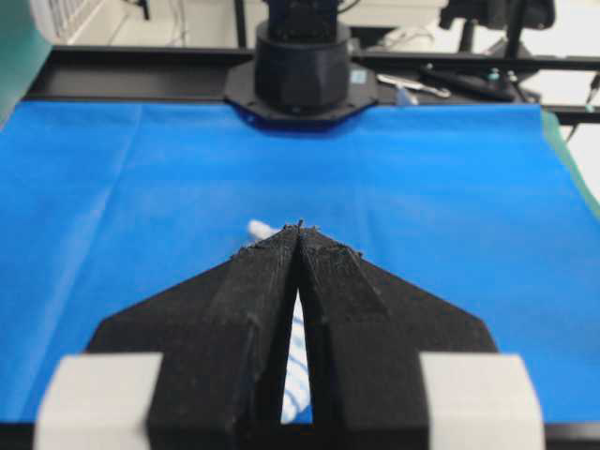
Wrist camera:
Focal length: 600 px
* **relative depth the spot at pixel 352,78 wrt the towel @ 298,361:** 43.6 centimetres
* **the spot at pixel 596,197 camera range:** 65.2 centimetres
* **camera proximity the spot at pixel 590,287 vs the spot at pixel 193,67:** The spot at pixel 590,287
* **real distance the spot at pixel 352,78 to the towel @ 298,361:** 53.8 centimetres
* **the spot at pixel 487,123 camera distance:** 77.6 centimetres
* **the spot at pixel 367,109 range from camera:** 79.4 centimetres
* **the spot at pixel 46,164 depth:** 69.5 centimetres
